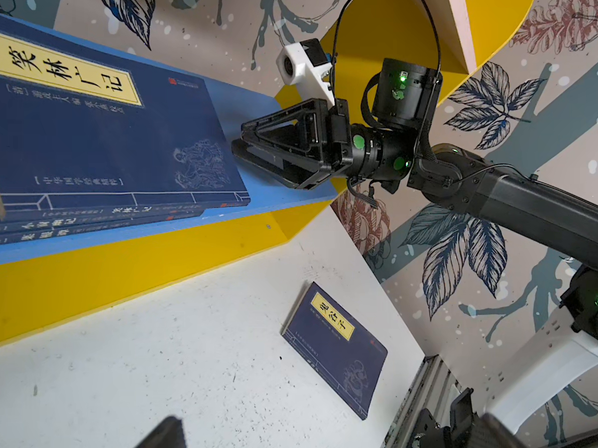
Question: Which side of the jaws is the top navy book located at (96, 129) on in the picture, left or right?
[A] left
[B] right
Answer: [A]

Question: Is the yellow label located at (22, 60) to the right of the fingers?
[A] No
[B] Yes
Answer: [A]

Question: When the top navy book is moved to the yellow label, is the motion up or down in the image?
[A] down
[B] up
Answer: [B]

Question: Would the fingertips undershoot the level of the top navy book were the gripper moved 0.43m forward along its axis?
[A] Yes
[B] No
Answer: [B]

